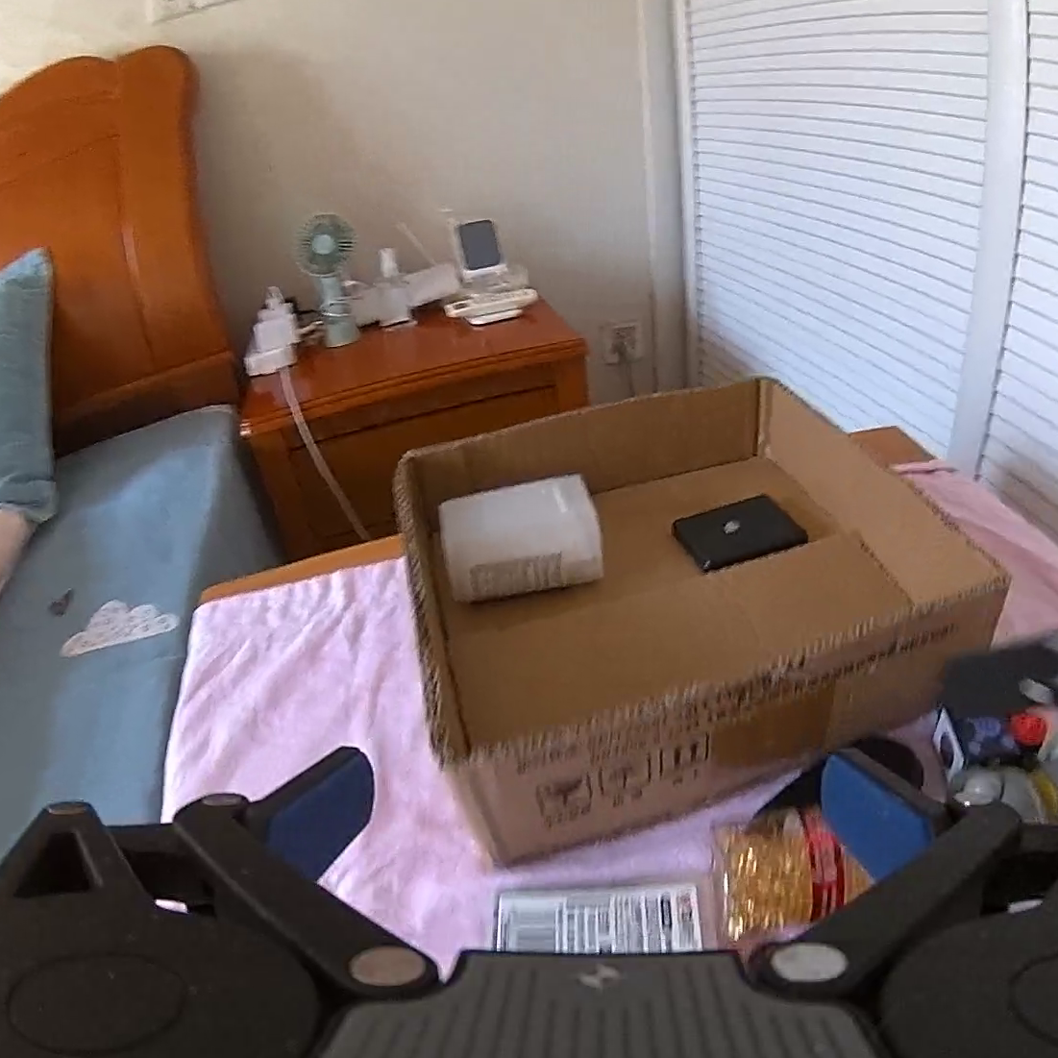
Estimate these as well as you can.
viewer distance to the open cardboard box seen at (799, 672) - 10.2 in.
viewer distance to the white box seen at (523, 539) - 14.6 in.
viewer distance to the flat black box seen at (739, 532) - 16.0 in.
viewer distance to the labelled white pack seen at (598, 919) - 9.9 in.
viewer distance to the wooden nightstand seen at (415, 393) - 34.6 in.
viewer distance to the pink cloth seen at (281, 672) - 14.9 in.
